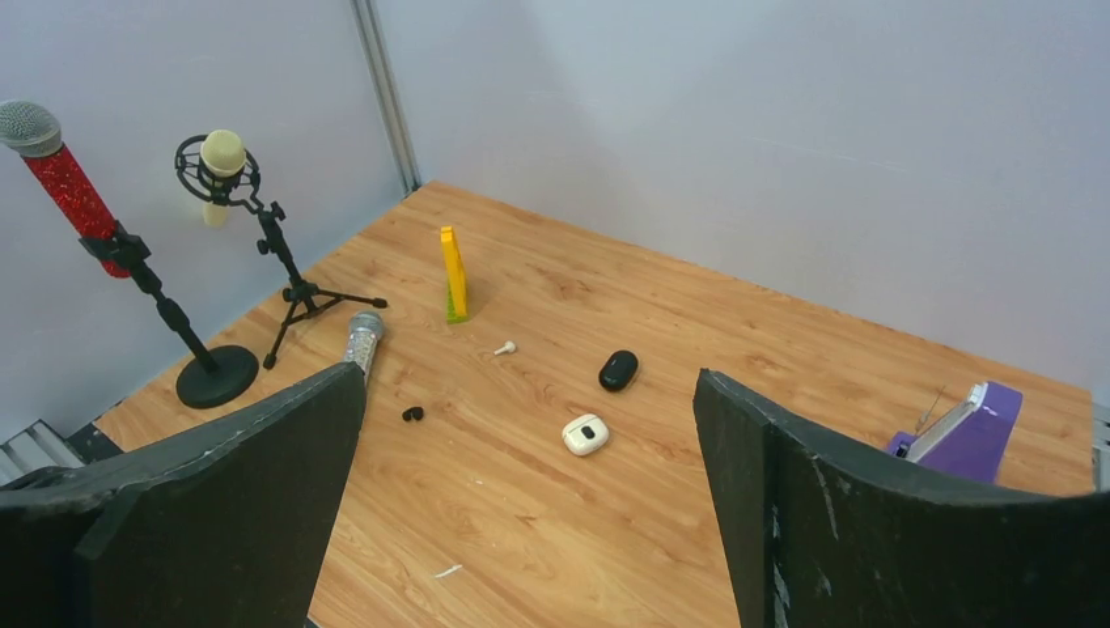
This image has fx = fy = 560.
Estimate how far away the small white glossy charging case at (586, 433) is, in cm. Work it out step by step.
Physical span ≈ 5.1 cm
Opposite edges: (567, 445), (603, 424)
Apparent span = √((603 − 567)² + (445 − 424)²) = 42 px
Depth = focal length × physical span ÷ apparent span = 560 × 5.1 ÷ 42 = 68.0 cm
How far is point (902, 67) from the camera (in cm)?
59.7
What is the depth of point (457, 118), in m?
1.018
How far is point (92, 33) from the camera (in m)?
0.682
